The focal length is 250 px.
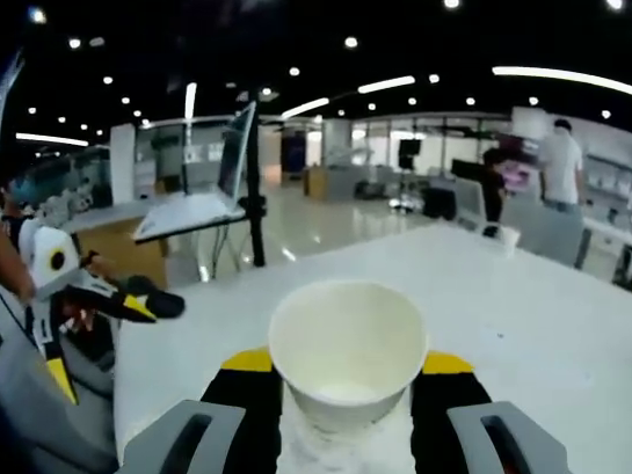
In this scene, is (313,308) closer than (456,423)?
No

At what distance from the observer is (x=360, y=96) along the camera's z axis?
5.306 m

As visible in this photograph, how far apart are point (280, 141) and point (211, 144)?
1782 millimetres

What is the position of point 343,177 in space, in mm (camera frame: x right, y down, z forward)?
(612, -1335, 5398)

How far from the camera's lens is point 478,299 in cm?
43.4

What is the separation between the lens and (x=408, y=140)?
415.0cm

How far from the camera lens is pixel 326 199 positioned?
5.440 meters

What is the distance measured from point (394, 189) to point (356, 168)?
1.053 m

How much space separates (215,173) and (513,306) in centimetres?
636.9

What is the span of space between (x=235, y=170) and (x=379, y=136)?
572.9 centimetres

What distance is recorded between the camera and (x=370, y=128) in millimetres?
5483

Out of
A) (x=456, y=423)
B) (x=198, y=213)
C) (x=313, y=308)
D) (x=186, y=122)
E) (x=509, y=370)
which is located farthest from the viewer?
(x=186, y=122)

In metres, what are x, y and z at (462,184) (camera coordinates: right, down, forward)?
(1.376, -0.511, 2.003)

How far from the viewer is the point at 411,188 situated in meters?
5.321

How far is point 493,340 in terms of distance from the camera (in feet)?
1.022

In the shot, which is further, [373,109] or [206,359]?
[373,109]

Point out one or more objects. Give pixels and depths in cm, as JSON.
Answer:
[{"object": "white table", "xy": [540, 332], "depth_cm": 29.4}, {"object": "white paper cup", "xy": [348, 351], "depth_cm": 12.4}]

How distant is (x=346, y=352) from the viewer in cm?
12.5
